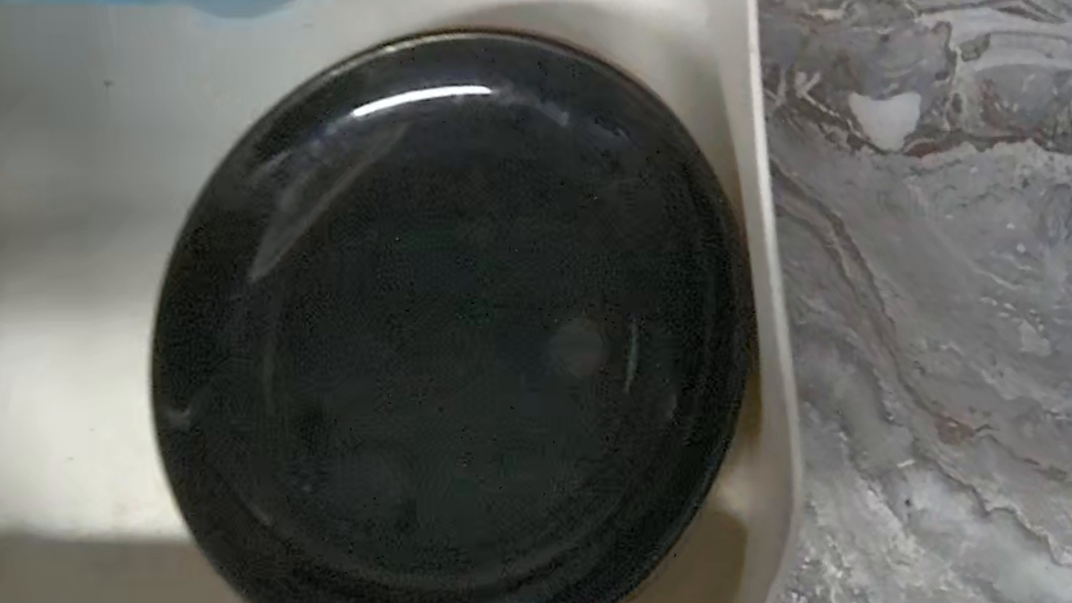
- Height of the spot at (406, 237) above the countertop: 3 centimeters.
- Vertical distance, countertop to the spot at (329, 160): 4 centimeters.
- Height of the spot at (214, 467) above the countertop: 4 centimeters.
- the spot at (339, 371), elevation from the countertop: 3 centimeters.
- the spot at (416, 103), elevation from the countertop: 4 centimeters.
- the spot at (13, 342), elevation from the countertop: 0 centimeters.
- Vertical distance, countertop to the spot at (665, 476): 4 centimeters.
